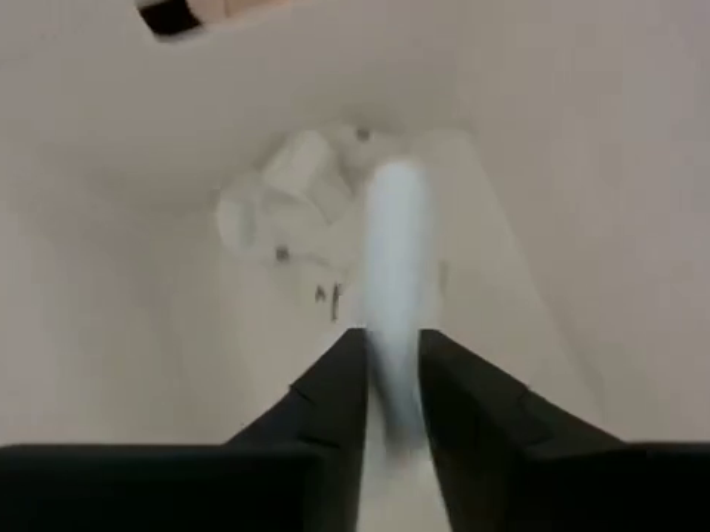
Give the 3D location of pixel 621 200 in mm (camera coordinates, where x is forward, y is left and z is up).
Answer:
(240, -132, 33)

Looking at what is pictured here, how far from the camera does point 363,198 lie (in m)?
0.334

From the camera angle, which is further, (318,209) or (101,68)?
(318,209)

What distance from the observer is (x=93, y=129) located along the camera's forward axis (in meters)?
0.235

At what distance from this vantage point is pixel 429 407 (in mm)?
86

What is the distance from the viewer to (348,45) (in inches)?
10.07

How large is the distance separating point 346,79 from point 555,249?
0.551 ft

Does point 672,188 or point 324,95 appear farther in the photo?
point 324,95

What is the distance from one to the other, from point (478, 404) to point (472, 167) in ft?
1.038

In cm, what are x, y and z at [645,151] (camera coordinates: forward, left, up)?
(21.7, -13.0, 5.1)

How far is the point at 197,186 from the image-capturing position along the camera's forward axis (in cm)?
32.6

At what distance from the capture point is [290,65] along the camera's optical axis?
0.837ft

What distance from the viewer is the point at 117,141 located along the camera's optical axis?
0.822 feet

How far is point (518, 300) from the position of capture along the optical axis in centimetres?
34.4

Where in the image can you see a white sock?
(392, 281)

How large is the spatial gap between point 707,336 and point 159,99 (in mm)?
285

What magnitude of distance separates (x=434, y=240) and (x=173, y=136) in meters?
0.188
